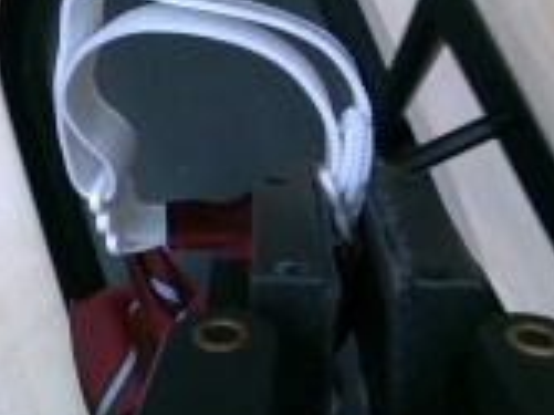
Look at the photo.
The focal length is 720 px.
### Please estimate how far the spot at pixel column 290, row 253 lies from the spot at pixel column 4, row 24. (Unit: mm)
approximately 282 millimetres

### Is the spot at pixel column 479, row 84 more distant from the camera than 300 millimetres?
no

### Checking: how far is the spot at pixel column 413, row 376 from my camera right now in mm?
approximately 79 millimetres

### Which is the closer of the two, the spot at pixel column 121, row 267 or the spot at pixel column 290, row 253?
the spot at pixel column 290, row 253

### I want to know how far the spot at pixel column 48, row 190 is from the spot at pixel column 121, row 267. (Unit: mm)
approximately 47 millimetres

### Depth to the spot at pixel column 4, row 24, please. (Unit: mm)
approximately 321 millimetres

